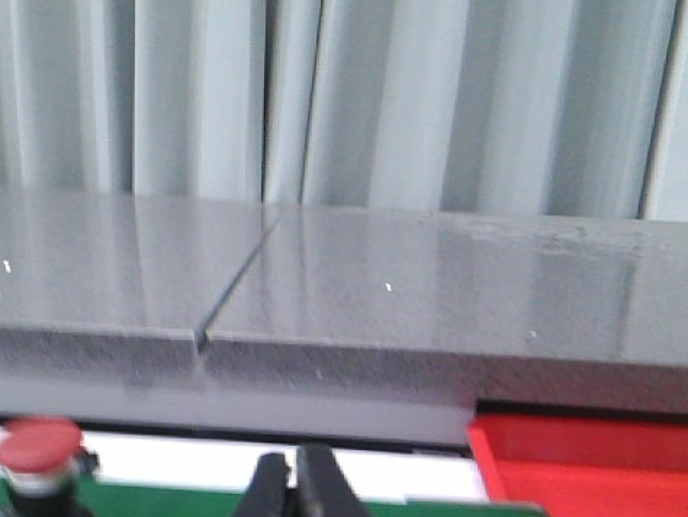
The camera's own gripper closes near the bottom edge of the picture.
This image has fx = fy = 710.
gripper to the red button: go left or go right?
left
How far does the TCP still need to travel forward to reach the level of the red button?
0.152 m
